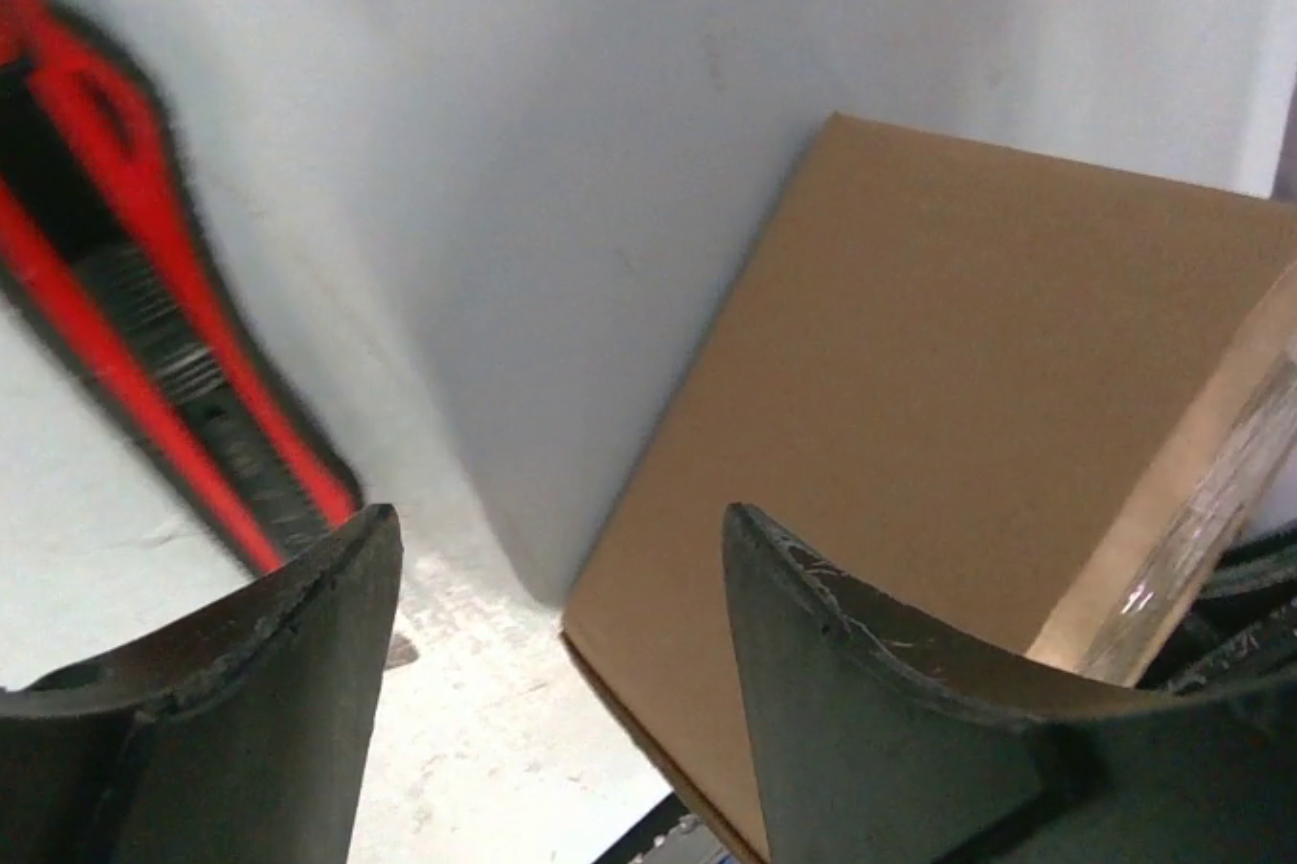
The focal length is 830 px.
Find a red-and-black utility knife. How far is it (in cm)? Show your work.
Position in the image: (22, 104)
Edges: (9, 296), (182, 184)
Size in the image = sqrt((182 - 9)^2 + (296 - 184)^2) = 206 px
Real size ≈ 3.4 cm
Distance from the camera = focal length * real size / size in the image = 830 * 3.4 / 206 = 13.7 cm
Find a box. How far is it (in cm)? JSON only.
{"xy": [1022, 366], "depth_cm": 18.0}
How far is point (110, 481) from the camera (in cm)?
17.4
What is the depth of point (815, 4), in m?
0.220
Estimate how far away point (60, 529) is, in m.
0.173
